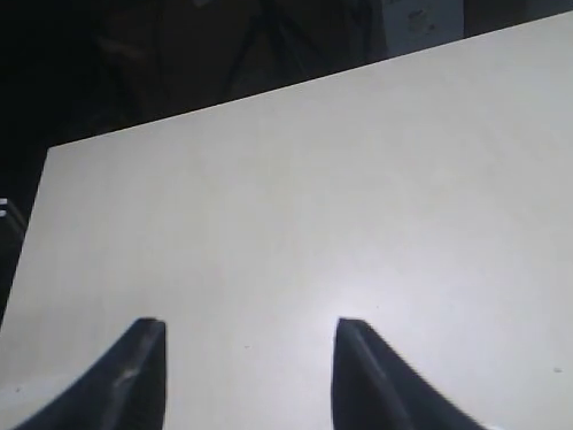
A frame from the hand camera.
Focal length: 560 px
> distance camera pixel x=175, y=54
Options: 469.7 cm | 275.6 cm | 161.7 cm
161.7 cm
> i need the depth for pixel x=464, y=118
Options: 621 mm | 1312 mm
621 mm
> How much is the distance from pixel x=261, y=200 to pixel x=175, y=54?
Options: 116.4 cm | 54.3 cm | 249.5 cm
116.4 cm
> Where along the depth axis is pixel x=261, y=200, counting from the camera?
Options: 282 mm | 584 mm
584 mm
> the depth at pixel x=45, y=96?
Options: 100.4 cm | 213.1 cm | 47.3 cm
100.4 cm
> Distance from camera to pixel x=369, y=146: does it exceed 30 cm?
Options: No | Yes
Yes
